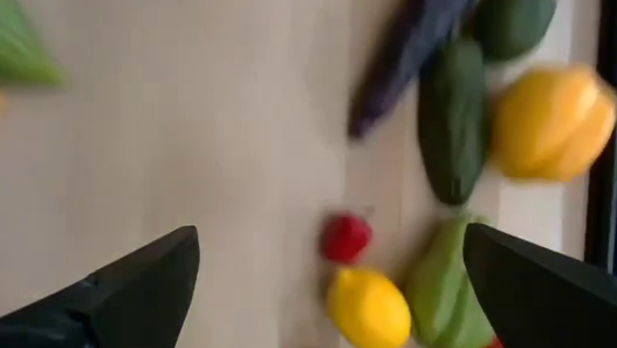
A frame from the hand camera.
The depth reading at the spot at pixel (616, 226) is 0.355 m.
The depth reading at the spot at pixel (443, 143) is 0.291 m.
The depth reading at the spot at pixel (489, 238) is 0.097 m.
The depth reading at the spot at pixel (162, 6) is 0.246 m.
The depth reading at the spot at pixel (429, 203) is 0.314 m.
